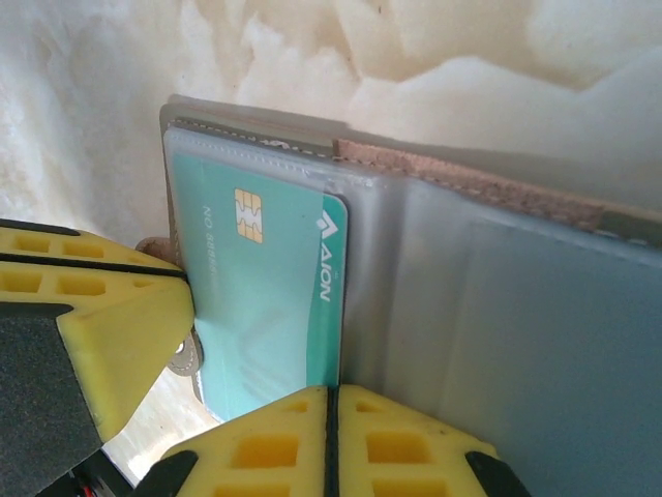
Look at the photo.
Distance of point x=113, y=92 from the lens? Around 4.8 inches.
How far is point x=66, y=265 from me, looking through this camera? Looks like 4.1 inches.
depth of point x=392, y=87 It's about 2.6 inches away.
